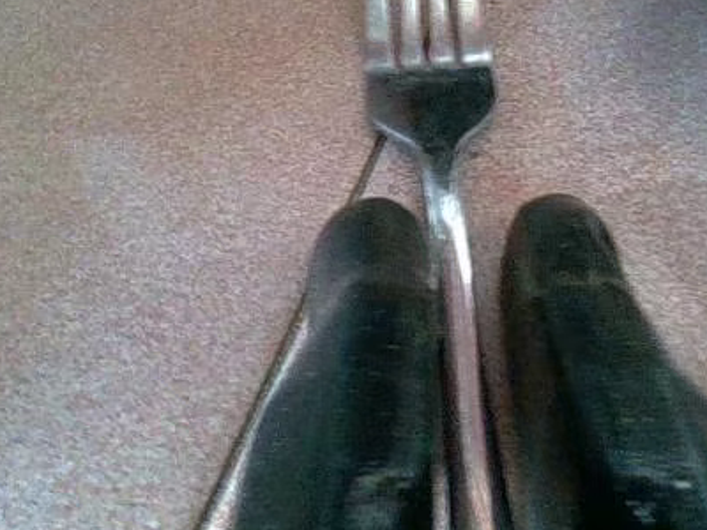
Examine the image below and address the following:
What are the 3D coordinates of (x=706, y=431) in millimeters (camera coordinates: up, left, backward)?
(-16, -33, -64)

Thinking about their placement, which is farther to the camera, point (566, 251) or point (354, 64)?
point (354, 64)

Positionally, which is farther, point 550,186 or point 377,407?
point 550,186

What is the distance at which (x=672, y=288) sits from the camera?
0.103 meters

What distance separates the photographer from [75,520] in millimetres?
98

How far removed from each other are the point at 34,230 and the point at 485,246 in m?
0.076

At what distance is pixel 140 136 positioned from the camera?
134 millimetres

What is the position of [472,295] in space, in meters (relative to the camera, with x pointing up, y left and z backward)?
(-0.005, -0.018, -0.110)

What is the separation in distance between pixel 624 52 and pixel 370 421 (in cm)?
10.1

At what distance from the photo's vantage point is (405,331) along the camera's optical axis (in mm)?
74

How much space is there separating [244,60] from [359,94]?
0.026m

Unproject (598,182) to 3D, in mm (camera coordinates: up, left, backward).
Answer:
(14, -41, -116)

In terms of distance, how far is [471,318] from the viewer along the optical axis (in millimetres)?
107

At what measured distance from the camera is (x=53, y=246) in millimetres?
123

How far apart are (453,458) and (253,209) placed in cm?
5.4

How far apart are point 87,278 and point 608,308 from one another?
8.2 centimetres

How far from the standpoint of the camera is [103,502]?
0.099 metres

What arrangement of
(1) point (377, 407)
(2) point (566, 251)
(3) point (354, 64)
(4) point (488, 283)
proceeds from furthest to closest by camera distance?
(3) point (354, 64), (4) point (488, 283), (2) point (566, 251), (1) point (377, 407)

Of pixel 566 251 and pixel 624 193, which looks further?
pixel 624 193

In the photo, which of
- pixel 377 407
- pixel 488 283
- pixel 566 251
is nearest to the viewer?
pixel 377 407

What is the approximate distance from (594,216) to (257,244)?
2.11 inches

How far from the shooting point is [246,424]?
101 millimetres

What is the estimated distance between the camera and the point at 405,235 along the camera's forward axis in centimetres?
9.9
